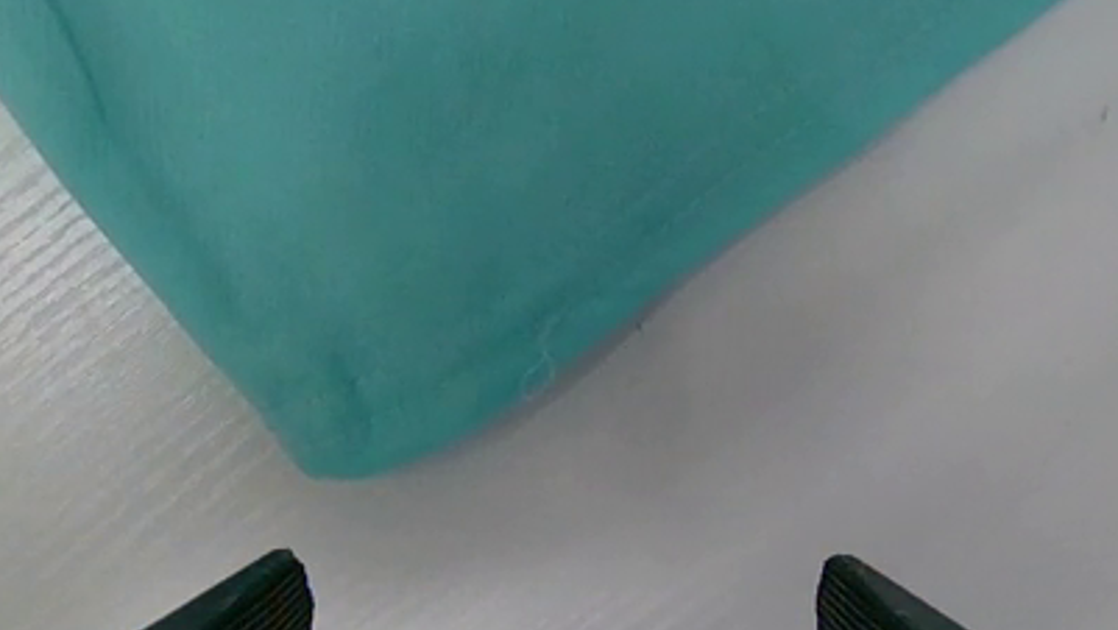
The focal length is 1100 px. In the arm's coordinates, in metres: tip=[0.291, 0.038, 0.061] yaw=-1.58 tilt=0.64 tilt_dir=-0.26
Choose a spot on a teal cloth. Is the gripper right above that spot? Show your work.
Teal cloth: pixel (414, 73)
Where the gripper would land: (508, 478)
Error right in the image: about -0.016 m
Error up in the image: about 0.069 m
Image right, in the arm's axes = (cos(yaw), sin(yaw)) = (cos(-1.58), sin(-1.58)) = (-0.009, -1.000)
Image up, in the arm's axes = (-sin(yaw), cos(yaw)) = (1.000, -0.009)
Move = error right * image right + error up * image up = -0.016 * (-0.009, -1.000) + 0.069 * (1.000, -0.009) = (0.069, 0.015) m
New position = tip + move = (0.291, 0.038) + (0.069, 0.015) = (0.360, 0.053) m
Distance to move = sqrt(0.069^2 + 0.015^2) = 0.071 m
Lined up (within 0.02 m)? 0.071 >= 0.02, so no
